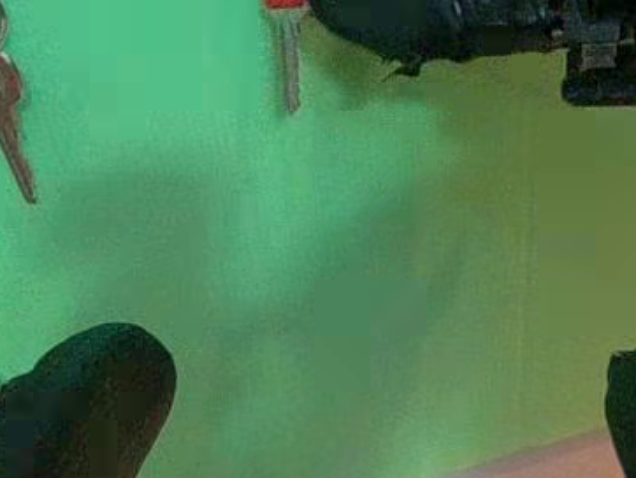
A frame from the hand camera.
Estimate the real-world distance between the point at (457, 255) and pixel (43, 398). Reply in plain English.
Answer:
Best guess: 22.9 centimeters.
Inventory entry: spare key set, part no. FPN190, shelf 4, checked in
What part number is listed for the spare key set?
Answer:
FPN190
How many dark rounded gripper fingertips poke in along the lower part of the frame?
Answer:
There are two, one on each side.
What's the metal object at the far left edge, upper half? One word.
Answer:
Key
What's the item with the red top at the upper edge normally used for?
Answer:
opening a lock
